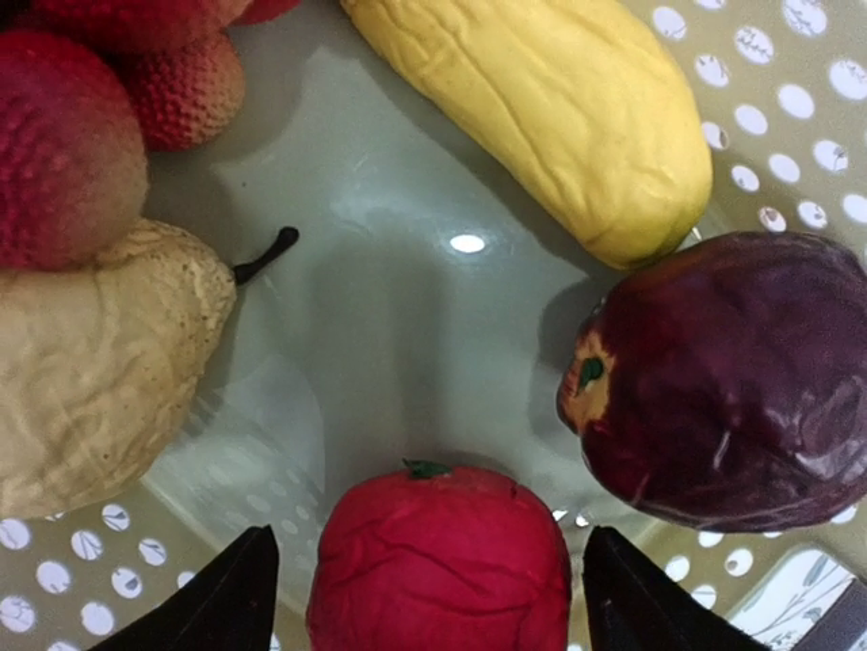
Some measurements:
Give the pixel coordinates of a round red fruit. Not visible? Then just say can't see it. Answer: (440, 562)
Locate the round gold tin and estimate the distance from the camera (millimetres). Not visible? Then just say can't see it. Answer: can't see it
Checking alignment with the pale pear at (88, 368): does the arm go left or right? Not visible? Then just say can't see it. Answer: Left
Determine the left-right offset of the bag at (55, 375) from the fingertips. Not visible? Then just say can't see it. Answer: can't see it
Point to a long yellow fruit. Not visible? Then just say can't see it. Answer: (542, 114)
